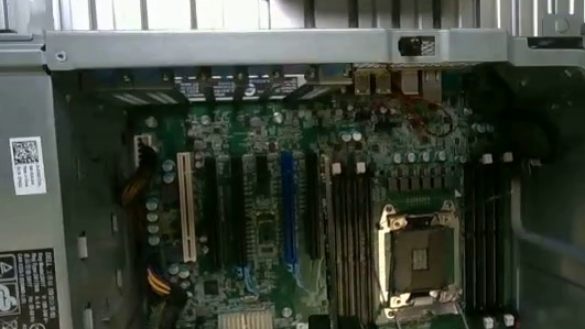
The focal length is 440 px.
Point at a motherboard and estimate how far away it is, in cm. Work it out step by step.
Position in the image: (289, 211)
Opposite edges: (142, 235), (498, 227)
Size in pixels = √((498 - 142)² + (235 - 227)²) = 356 px
True size ≈ 31.3 cm
Depth = focal length × true size / size in pixels = 440 × 31.3 / 356 = 38.7 cm
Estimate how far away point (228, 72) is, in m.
0.235
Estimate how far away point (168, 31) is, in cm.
19.6
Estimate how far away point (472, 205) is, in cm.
39.1
